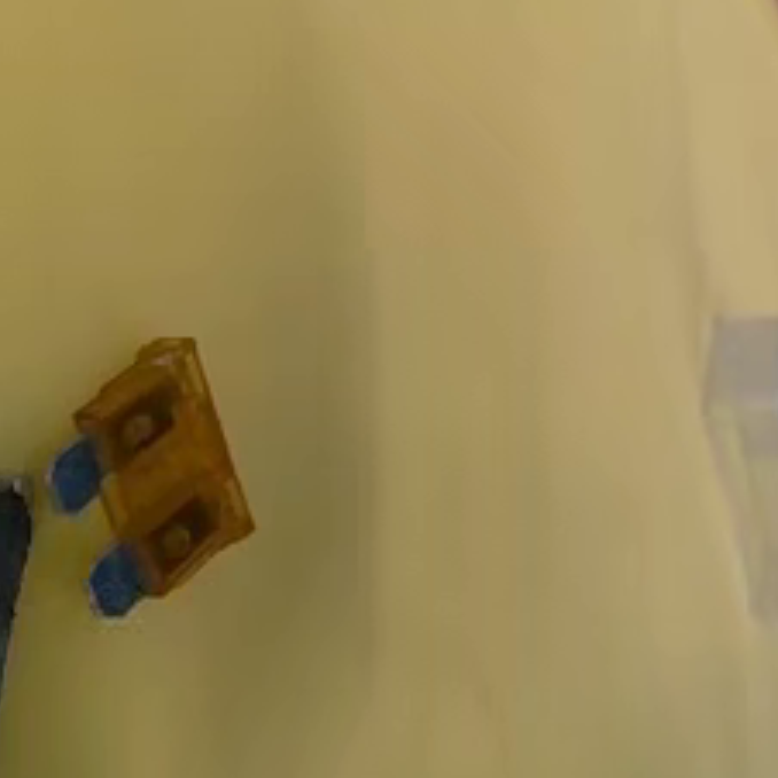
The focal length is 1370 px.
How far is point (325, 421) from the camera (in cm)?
15.1
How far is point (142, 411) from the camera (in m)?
0.112
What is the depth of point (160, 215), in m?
0.126
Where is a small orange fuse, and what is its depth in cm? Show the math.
Location: (163, 483)
Opposite edges: (103, 382), (188, 578)
Apparent span = sqrt((188 - 103)**2 + (578 - 382)**2) = 214 px
Real span ~ 1.7 cm
Distance = focal length * real span / apparent span = 1370 * 1.7 / 214 = 10.9 cm
